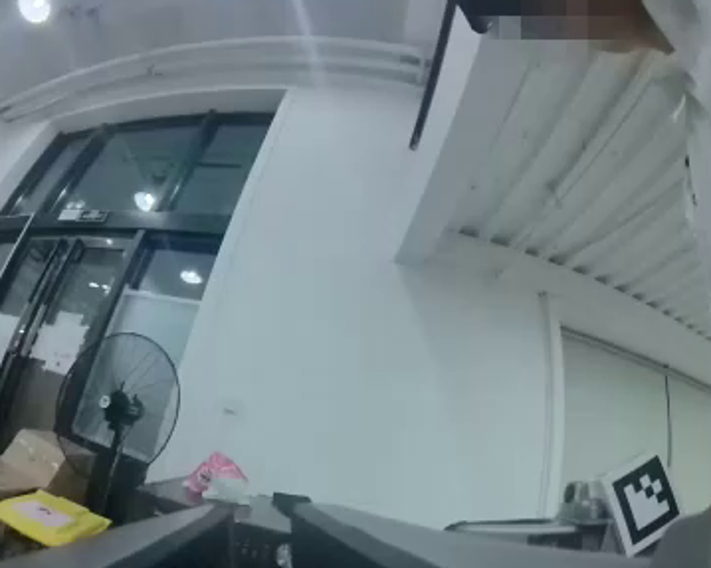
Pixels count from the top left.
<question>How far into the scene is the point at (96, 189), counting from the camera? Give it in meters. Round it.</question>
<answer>~2.8 metres</answer>
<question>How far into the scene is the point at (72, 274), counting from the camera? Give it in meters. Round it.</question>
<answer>~2.1 metres</answer>
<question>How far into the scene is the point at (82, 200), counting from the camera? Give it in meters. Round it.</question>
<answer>~2.7 metres</answer>
